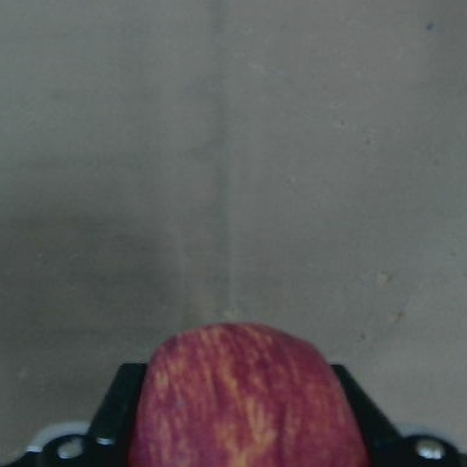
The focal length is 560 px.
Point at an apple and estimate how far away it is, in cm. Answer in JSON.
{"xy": [244, 418], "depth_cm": 10.2}
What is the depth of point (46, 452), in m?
0.11
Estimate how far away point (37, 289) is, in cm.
17.1
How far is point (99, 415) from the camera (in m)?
0.13
